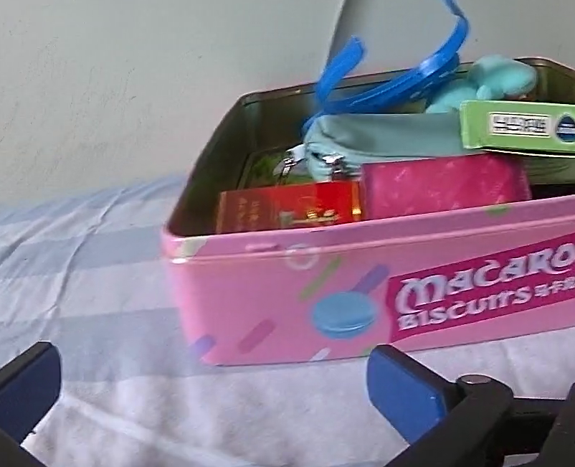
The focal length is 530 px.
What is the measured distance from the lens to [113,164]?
1.724ft

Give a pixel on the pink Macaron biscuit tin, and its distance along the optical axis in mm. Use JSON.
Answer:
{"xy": [451, 292], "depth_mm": 225}

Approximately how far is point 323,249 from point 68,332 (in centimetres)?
17.4

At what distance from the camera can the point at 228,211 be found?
0.312 m

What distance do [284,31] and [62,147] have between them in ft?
0.840

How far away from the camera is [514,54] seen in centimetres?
48.9

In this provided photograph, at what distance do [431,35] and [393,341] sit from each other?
35.1 cm

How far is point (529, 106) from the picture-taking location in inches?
9.88

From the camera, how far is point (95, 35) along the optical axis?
46.1 centimetres

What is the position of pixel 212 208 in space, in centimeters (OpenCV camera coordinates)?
(-4.6, -1.5, 32.6)

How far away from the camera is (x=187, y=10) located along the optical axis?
0.457 metres

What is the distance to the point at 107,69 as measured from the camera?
1.571ft

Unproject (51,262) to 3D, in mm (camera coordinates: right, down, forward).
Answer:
(-183, 23, 387)

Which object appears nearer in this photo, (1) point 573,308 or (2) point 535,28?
(1) point 573,308

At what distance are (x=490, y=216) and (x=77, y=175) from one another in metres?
0.445

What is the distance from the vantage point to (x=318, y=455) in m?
0.200

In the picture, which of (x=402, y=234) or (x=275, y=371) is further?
(x=275, y=371)

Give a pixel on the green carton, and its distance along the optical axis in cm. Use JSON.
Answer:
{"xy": [533, 128], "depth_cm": 25.2}
